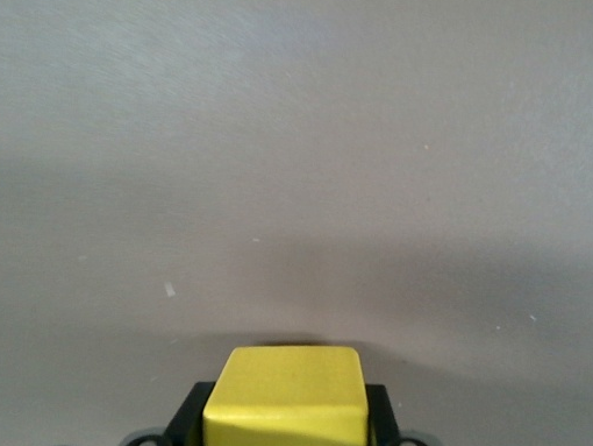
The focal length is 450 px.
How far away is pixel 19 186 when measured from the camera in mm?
194

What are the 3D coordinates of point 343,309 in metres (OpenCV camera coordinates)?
(0.021, 0.037, 0.193)

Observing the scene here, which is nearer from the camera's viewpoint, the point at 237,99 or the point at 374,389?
the point at 374,389

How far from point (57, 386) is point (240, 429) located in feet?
0.406

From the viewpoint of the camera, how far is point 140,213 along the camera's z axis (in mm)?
192

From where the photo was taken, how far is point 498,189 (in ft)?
0.592

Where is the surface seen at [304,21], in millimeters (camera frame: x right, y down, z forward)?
(3, -77, 176)

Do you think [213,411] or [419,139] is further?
[419,139]

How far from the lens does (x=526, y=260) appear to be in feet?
0.604

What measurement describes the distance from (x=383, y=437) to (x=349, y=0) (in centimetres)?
15.3

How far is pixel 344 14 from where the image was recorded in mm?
175

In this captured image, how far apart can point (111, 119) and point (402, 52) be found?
0.119 metres

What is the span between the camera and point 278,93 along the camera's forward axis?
181 mm

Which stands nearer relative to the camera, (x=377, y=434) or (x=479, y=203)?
(x=377, y=434)

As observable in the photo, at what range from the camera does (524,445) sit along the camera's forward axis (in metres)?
0.197

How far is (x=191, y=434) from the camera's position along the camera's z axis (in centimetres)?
12.9

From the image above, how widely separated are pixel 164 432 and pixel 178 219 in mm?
90
